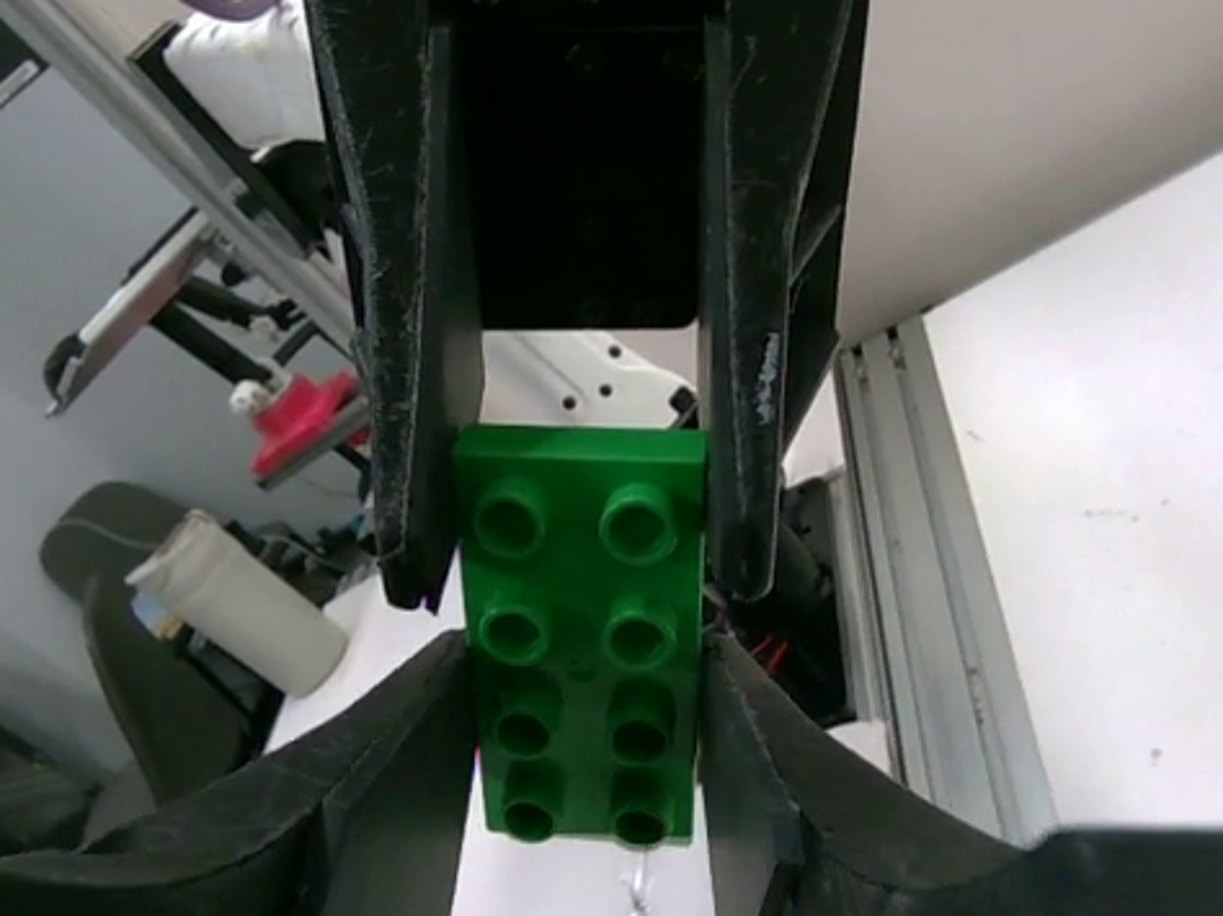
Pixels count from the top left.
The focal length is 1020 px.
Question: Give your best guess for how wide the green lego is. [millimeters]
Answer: roughly 31 mm

